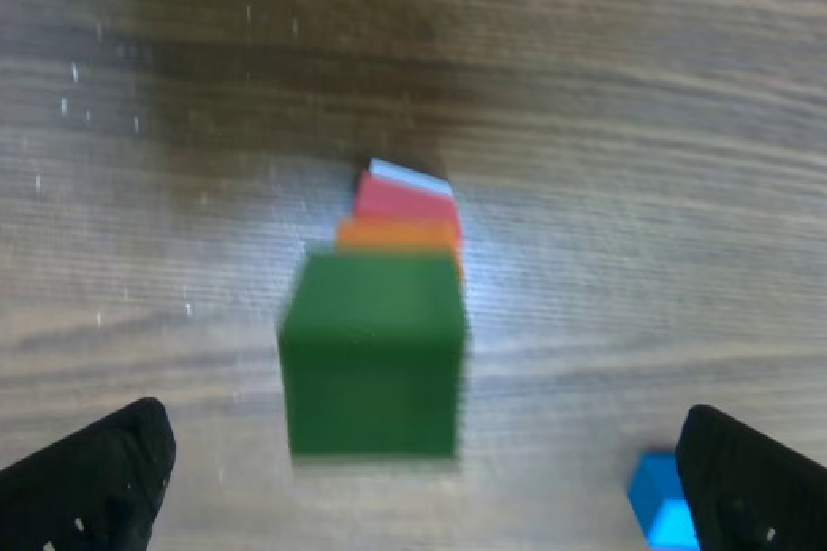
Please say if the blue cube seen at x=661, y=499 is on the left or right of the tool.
Right, that's it.
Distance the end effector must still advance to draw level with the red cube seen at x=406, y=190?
6.9 cm more.
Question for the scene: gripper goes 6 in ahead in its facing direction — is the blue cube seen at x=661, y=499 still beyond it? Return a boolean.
false
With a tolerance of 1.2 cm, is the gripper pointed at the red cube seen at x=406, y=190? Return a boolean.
false
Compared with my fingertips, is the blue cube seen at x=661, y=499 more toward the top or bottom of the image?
The blue cube seen at x=661, y=499 is closer to the bottom edge than the fingertips.
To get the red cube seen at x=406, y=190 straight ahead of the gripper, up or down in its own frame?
The gripper should go up.
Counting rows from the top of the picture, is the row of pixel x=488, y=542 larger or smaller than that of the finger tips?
The row number is larger for pixel x=488, y=542.
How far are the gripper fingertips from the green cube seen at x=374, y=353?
That's about 3.3 cm.
